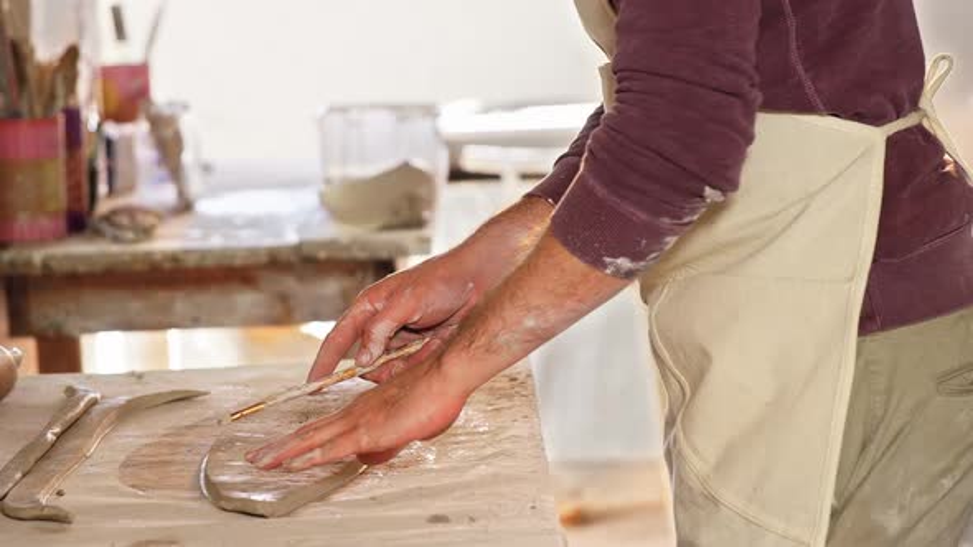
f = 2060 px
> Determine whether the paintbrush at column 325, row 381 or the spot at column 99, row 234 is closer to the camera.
the paintbrush at column 325, row 381
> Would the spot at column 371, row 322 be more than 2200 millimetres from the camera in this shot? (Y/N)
N
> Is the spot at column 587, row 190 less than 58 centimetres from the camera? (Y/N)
N
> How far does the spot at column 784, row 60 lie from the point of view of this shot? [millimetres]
~1470 millimetres
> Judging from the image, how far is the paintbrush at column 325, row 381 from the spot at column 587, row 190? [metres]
~0.294 metres
